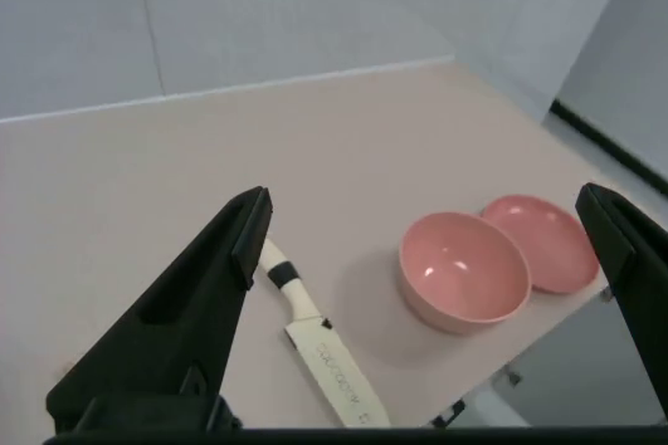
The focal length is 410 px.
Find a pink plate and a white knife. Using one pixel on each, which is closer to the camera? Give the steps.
Pink plate: pixel (541, 244), depth ≈ 60.3 cm
White knife: pixel (318, 355), depth ≈ 41.0 cm
Comparison: 41.0 < 60.3
Closer: white knife
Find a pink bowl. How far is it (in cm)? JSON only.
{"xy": [462, 269], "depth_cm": 51.7}
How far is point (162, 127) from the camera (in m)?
0.589
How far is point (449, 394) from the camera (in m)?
0.423
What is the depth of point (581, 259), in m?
0.595
